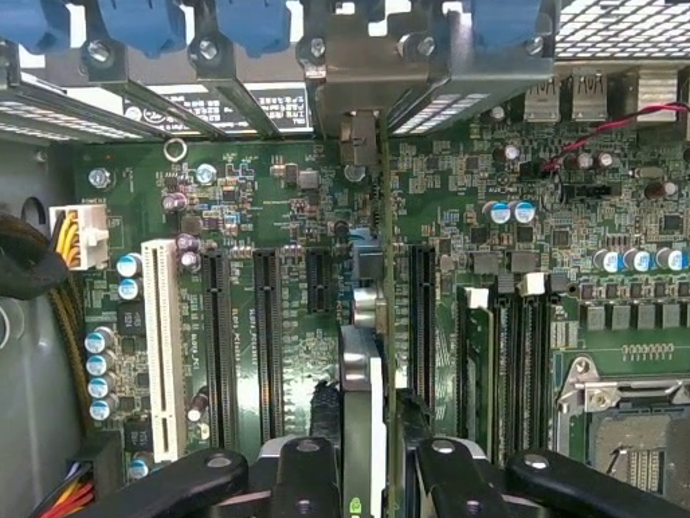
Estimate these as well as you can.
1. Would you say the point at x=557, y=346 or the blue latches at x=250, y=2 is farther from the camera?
The point at x=557, y=346
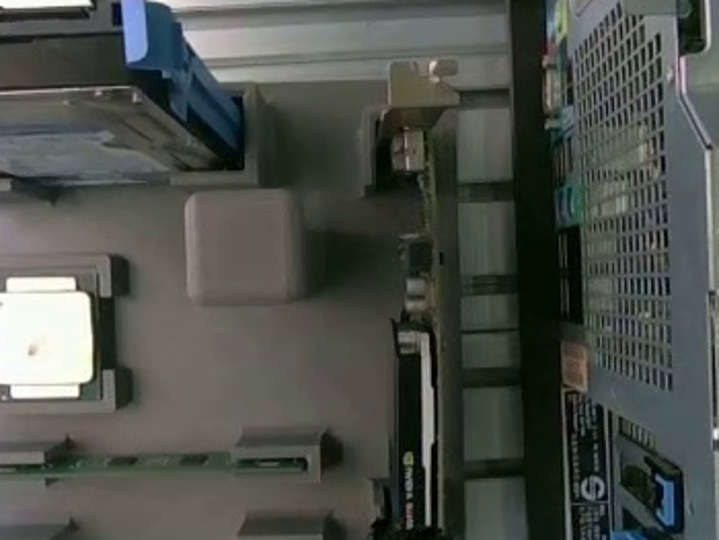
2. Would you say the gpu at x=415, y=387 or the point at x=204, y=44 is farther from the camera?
The point at x=204, y=44
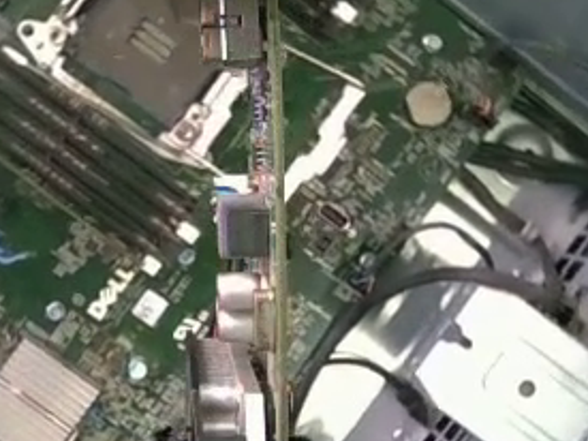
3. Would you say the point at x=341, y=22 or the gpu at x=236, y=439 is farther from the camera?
The point at x=341, y=22
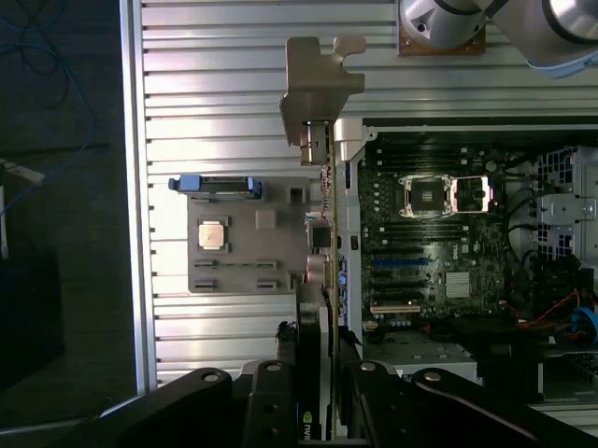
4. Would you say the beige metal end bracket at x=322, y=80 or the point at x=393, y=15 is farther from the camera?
The point at x=393, y=15
